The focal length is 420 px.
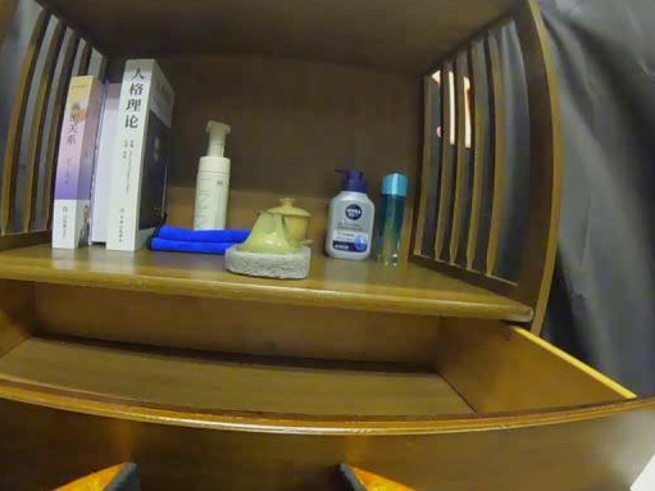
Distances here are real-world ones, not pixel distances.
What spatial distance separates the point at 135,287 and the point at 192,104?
0.444 metres

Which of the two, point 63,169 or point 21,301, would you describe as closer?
point 21,301

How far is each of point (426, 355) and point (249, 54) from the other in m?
0.577

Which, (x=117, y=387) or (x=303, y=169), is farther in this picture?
(x=303, y=169)

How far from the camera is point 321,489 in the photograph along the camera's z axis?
0.119m

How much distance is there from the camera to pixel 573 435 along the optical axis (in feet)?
0.460

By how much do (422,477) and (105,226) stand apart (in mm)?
456

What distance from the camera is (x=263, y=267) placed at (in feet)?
1.104

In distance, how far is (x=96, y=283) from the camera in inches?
11.08

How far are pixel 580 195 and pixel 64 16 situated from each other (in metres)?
1.247

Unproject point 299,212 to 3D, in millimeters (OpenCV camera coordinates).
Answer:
(-37, -52, 568)

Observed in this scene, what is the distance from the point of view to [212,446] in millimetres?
113

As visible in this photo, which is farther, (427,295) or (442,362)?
(442,362)

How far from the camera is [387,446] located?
0.406 ft

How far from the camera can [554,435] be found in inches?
5.43

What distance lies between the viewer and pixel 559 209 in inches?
13.39

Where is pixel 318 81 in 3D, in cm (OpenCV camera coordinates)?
(-0.4, -31.1, 64.5)
